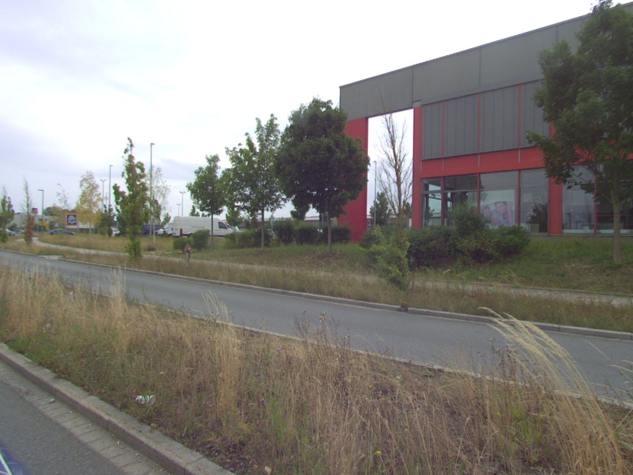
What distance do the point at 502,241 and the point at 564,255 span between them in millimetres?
2415

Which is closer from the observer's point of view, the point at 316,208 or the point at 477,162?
the point at 316,208

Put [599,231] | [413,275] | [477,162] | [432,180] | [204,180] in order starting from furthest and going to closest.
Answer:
[204,180]
[432,180]
[477,162]
[599,231]
[413,275]

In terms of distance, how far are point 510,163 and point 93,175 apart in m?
39.5

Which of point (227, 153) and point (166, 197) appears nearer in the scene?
point (227, 153)

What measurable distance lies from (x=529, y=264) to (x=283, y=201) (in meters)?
15.3

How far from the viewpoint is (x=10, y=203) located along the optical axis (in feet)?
138

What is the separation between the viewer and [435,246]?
17.0m

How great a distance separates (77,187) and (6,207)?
6.35 metres

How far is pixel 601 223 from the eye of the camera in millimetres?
21975

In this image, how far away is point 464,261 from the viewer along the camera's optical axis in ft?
57.0

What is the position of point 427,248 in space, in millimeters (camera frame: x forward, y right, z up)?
(17560, 4615, -460)

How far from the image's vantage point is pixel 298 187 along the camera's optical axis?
842 inches

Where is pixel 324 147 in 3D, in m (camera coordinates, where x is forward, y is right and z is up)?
(19.72, 0.39, 4.03)

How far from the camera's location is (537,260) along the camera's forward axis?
16.3 metres

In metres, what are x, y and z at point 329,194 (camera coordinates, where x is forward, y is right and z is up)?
(21.58, 0.66, 2.09)

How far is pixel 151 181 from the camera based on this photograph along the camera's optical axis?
35.3 m

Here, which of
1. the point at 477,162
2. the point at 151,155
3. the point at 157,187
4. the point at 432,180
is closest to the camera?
the point at 477,162

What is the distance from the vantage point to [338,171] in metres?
21.1

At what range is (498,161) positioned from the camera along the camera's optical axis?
23309 millimetres

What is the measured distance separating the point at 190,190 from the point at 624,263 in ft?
78.8

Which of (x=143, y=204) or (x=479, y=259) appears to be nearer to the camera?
(x=479, y=259)

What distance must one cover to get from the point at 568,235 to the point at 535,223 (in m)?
3.54
